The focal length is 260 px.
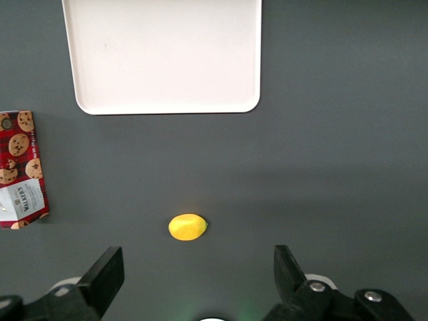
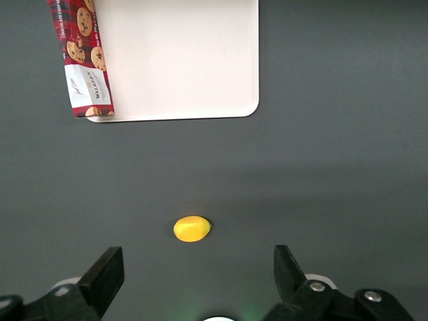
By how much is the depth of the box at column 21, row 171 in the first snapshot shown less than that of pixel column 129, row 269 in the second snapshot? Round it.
11 centimeters
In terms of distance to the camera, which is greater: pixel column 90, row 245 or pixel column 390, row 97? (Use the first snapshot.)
pixel column 90, row 245
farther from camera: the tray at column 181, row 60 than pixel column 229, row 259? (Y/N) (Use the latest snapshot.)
N
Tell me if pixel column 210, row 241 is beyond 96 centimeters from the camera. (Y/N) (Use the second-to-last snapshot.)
N
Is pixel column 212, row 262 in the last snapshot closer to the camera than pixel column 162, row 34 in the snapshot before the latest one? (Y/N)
N
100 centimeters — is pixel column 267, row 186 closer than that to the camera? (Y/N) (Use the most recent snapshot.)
Y
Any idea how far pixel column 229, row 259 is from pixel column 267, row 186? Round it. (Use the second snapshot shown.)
21 centimeters
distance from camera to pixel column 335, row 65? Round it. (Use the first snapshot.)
51 centimeters
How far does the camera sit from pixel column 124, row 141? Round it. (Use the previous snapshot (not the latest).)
56 centimeters
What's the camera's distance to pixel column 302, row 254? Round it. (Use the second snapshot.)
63 centimeters
